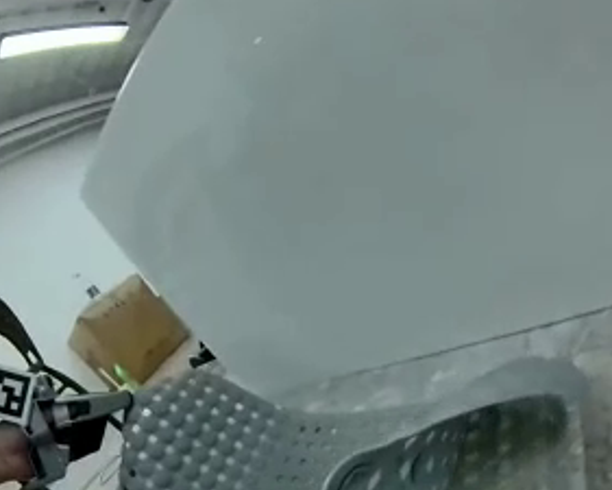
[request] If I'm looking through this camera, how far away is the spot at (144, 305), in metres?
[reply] 2.311 metres
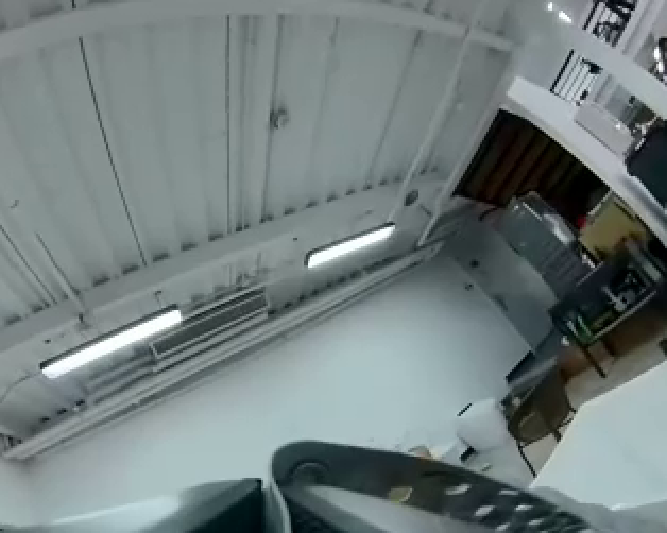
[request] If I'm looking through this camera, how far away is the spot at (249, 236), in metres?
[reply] 2.577 metres
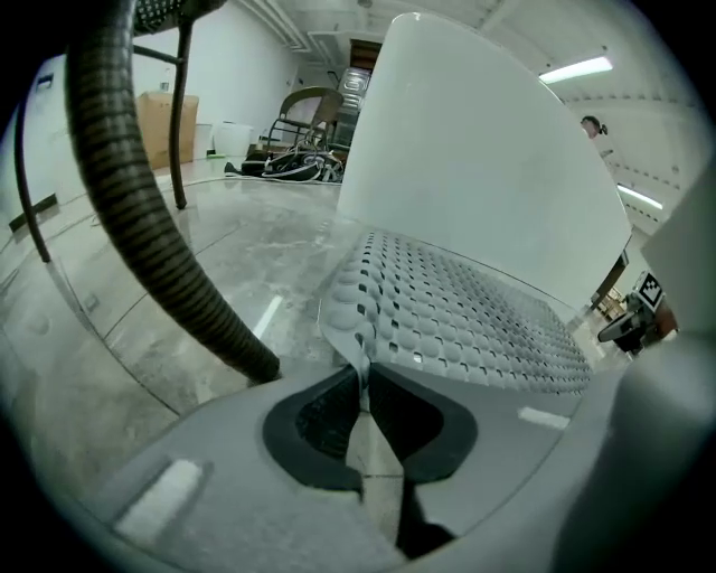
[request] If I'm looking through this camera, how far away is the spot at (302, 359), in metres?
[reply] 0.125 metres
